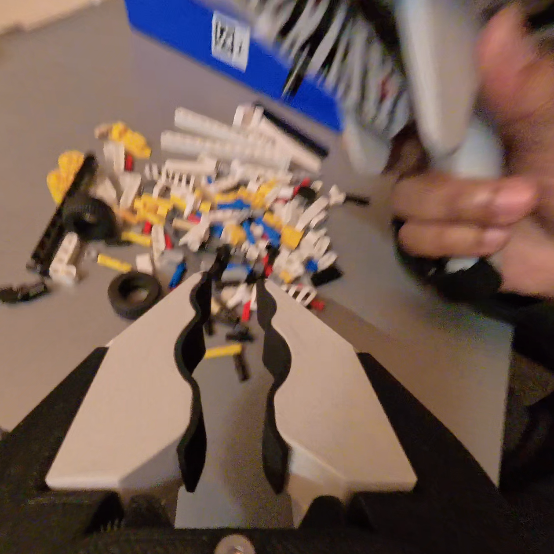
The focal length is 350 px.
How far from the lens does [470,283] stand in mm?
181

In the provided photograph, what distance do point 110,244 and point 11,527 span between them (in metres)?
0.196

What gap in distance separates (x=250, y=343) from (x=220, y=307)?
2.9 centimetres

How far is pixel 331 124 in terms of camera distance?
34.9cm

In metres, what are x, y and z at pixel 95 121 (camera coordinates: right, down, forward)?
(-0.153, -0.128, 0.297)

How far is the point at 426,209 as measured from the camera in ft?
0.549

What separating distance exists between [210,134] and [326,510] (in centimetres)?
30.7

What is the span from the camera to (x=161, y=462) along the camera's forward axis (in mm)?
62

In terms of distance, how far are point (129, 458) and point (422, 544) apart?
2.04 inches

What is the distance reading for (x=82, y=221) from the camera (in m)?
0.221

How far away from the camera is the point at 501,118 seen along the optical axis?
147mm

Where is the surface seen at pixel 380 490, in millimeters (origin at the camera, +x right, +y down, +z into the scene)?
(18, 38, 61)

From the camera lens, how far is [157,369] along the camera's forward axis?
0.084m

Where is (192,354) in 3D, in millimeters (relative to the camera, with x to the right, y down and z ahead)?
(-23, 21, 90)

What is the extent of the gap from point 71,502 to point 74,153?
0.924 feet

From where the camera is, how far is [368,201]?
294mm

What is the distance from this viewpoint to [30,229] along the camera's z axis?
0.722 feet
